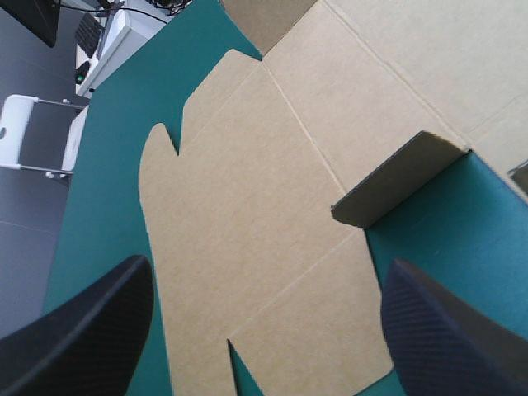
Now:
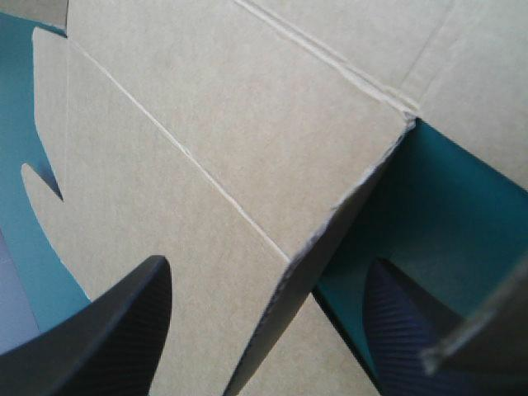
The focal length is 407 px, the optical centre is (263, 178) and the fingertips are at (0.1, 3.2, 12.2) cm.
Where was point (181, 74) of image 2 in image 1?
[335, 100]
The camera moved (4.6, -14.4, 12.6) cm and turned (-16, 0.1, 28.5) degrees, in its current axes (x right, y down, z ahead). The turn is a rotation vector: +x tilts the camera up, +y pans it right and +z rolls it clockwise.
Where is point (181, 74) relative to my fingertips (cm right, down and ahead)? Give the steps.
Match in image 1: (335, 100)
Lens distortion: small
Without the rotation = (335, 100) rotated by (16, -0.1, -28.5) degrees = (261, -52)
Disparity in y = -52 - 74 = -126 px
Pixels from centre = -52 - 178 = -230 px
Depth = (focal length · move down - pixels from centre · move ahead) / disparity = (407 · (-14.4) - (-230) · 12.6) / (-126) = (-5860.8 - (-2898)) / (-126) = -2962.8 / (-126) = 23.5 cm
Right of the camera = (x - centre x) · depth / focal length = (181 - 263) · 23.5 / 407 = -4.7 cm
Down from the camera = (y - centre y) · depth / focal length = (74 - 178) · 23.5 / 407 = -6.0 cm
Offset = (right, down, depth) - fingertips = (-4.7, -6.0, 23.5) - (0.1, 3.2, 12.2) = (-4.8, -9.2, 11.3) cm
Would the fingertips close on that exact spot? no
